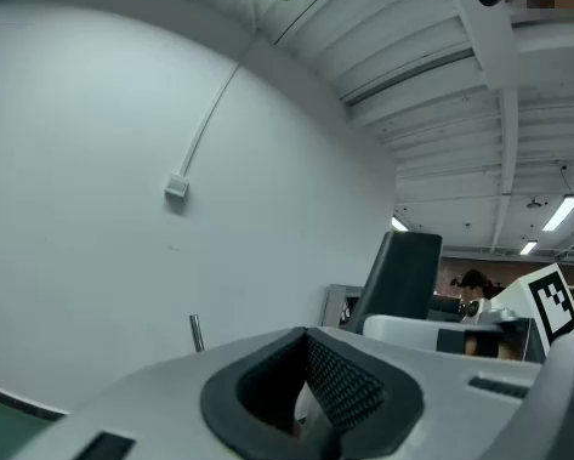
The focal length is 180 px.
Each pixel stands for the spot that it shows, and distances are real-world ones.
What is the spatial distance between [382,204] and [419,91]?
1.17 m

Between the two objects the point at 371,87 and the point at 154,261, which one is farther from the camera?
the point at 371,87

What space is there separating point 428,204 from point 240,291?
12.339 feet

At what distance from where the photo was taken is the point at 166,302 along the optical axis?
28.79 inches

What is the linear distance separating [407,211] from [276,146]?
3.79 m

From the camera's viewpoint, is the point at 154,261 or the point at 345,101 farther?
the point at 345,101

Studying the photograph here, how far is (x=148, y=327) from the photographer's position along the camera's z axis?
26.37 inches

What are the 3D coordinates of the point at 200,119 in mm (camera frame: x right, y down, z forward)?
(-444, -562, 832)

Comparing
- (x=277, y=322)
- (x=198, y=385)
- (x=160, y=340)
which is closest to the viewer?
(x=198, y=385)

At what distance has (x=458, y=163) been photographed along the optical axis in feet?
5.63

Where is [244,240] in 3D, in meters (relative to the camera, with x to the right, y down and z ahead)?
(-0.226, 0.057, 0.967)

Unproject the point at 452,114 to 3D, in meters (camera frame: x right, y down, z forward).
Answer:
(1.514, -1.136, 1.181)

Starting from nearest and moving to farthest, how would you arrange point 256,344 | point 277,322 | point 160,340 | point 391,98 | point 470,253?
point 256,344
point 160,340
point 277,322
point 391,98
point 470,253

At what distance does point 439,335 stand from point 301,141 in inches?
51.69

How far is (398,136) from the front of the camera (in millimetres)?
1757

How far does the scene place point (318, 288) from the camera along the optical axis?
49.93 inches

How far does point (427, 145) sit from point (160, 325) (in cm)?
282.5

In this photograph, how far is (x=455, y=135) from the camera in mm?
1371

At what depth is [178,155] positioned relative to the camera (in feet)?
2.56

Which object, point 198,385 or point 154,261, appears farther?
point 154,261

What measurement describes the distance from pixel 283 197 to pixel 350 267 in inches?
33.64

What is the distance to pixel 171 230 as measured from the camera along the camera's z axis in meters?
0.77

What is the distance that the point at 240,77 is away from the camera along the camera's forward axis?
94.4 centimetres
